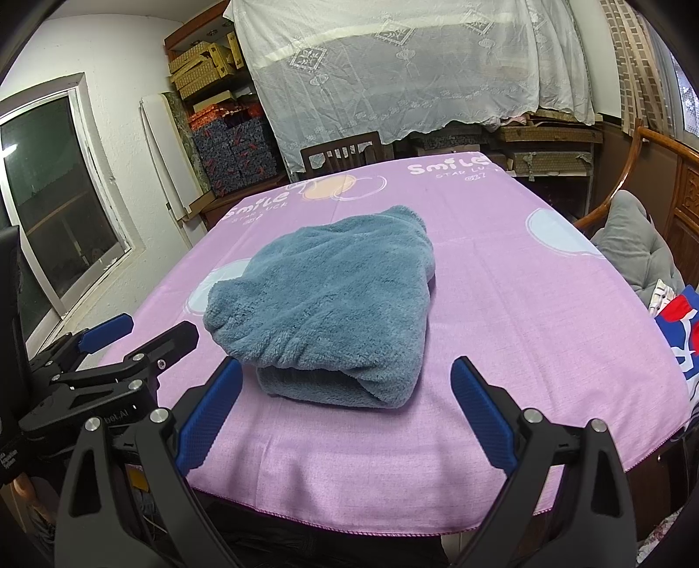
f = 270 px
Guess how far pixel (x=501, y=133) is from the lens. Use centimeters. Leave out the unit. 104.4
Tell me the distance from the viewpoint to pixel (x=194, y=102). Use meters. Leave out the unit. 1.313
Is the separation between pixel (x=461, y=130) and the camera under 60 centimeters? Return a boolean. False
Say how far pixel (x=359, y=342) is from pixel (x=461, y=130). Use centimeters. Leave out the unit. 139.1
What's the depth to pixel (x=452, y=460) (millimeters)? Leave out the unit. 162
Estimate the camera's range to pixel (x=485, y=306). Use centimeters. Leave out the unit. 28.3
